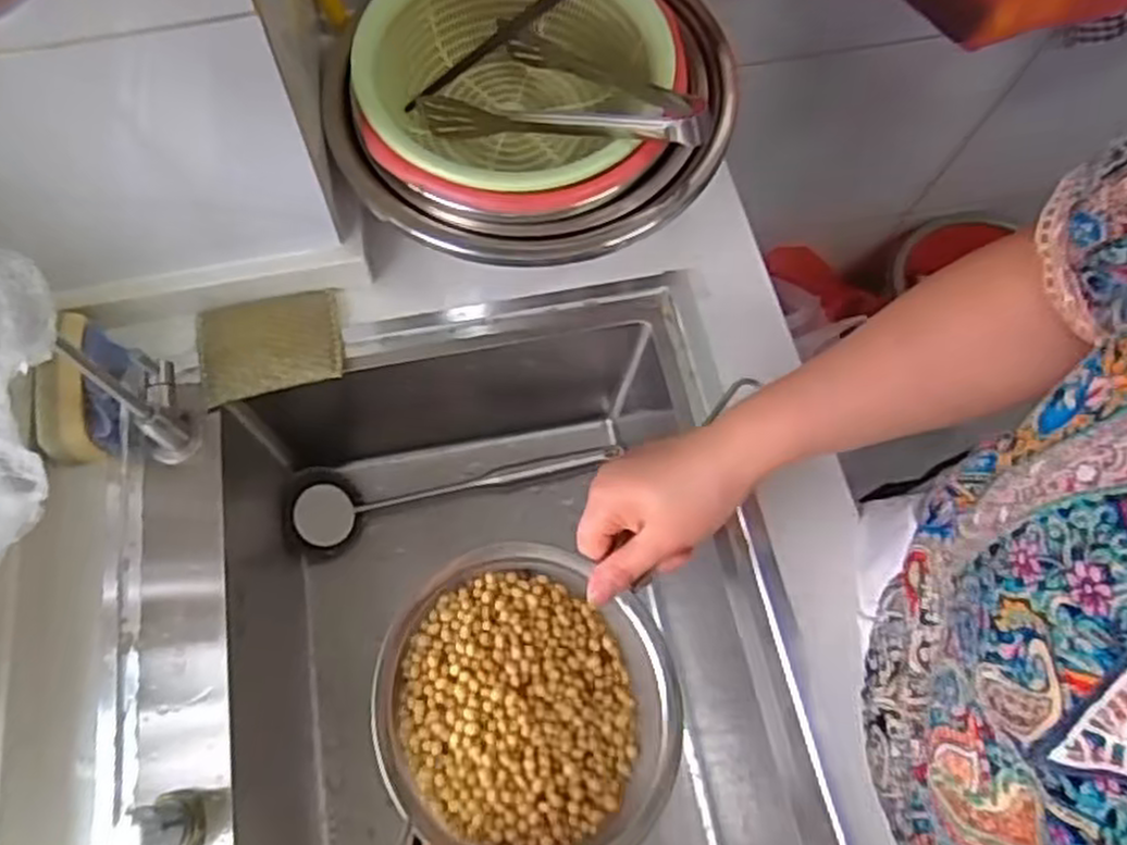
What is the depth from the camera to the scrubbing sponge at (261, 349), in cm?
65.0
